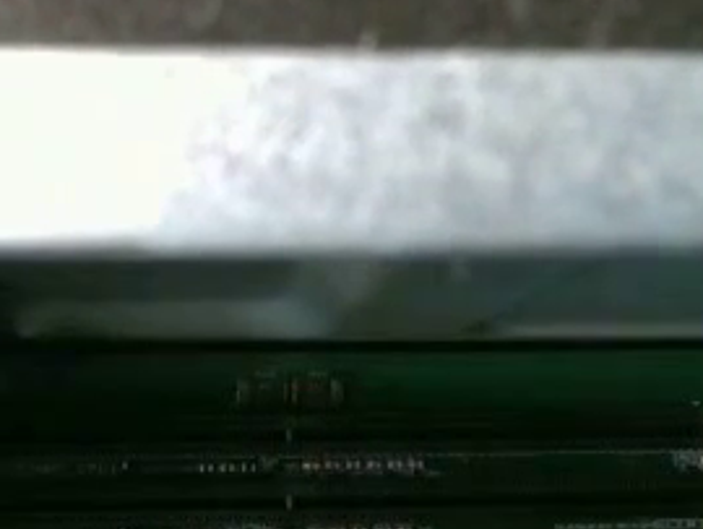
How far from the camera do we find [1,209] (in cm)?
2.5

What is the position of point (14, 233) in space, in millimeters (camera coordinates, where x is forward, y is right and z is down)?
(25, -8, -1)

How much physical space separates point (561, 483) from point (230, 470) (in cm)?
5.3

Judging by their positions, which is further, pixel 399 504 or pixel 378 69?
pixel 399 504

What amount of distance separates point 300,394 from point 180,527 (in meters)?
0.028

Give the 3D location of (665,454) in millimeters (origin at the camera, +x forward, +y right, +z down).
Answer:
(173, 51, 31)

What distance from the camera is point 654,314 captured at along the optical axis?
164 millimetres

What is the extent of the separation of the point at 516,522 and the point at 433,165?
0.152 metres

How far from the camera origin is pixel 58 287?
0.494 ft

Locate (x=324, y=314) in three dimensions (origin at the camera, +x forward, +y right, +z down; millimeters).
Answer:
(160, -4, 7)

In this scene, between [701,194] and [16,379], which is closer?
[701,194]

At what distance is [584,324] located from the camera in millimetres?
169

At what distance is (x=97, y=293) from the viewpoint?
0.153 meters

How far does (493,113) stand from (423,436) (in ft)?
0.488

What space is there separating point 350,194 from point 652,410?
16.1 cm

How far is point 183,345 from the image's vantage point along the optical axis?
0.173 metres

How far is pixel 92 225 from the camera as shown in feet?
0.081

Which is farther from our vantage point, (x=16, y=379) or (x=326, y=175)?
(x=16, y=379)

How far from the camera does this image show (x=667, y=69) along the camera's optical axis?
27 mm

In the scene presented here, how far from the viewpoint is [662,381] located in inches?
7.01
